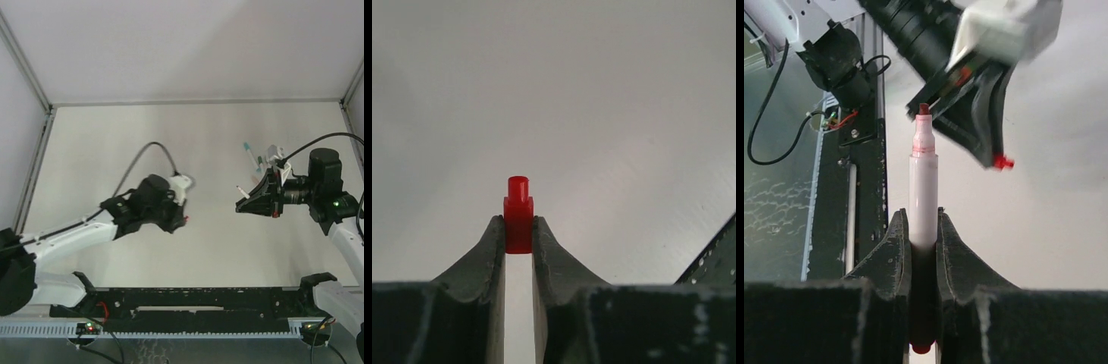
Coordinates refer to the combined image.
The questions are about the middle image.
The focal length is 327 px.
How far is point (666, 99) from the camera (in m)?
0.252
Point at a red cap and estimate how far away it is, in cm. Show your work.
Location: (517, 215)
Opposite edges: (518, 176), (518, 253)
Apparent size = 253 - 176 = 77 px
Physical size: about 3.3 cm
Depth = focal length * physical size / apparent size = 327 * 3.3 / 77 = 14.0 cm
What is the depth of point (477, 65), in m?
0.220
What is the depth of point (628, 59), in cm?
24.2
